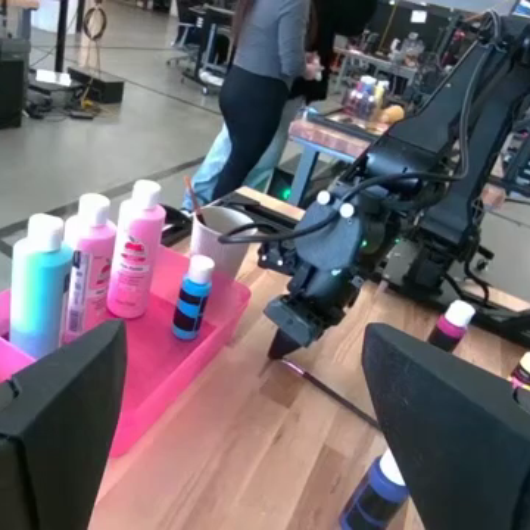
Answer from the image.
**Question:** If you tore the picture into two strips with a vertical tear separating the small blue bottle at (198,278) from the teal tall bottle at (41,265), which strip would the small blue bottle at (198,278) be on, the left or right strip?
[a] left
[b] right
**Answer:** [b]

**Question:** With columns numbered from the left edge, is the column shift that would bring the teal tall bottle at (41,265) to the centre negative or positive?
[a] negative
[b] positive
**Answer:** [b]

